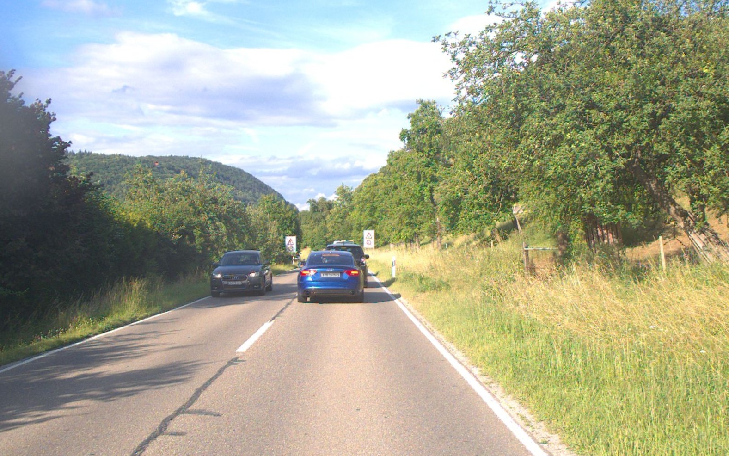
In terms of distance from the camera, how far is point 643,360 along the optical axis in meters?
7.71

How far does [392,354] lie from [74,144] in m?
12.8

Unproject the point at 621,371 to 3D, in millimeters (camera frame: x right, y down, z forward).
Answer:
(2683, 1425, 7737)

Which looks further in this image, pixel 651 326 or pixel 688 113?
pixel 688 113

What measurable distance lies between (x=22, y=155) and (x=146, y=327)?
22.3 ft

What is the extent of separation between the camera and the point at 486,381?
846 centimetres

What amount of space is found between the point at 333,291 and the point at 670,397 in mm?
13851

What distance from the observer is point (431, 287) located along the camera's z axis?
79.3ft

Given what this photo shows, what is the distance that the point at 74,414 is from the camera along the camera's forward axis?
6.91 m

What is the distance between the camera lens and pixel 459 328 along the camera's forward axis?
12.9 metres

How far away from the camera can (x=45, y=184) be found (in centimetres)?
1923

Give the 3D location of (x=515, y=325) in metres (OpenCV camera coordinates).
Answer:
(2.39, 1.47, 11.78)

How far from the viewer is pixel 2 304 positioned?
20.6 m

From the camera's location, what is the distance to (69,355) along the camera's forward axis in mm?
11042

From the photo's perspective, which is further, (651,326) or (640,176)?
(640,176)

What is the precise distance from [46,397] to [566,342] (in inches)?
246

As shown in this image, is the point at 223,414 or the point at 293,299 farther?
the point at 293,299

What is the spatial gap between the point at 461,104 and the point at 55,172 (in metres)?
10.7

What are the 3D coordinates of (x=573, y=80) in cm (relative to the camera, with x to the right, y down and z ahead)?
(380, -256, 1356)

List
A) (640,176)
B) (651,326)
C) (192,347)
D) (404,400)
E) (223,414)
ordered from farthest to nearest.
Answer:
(640,176) → (192,347) → (651,326) → (404,400) → (223,414)

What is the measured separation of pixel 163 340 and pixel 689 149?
9664 millimetres

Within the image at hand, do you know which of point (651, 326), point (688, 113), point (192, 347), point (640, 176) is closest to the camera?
point (651, 326)

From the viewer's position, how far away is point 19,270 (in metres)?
19.1
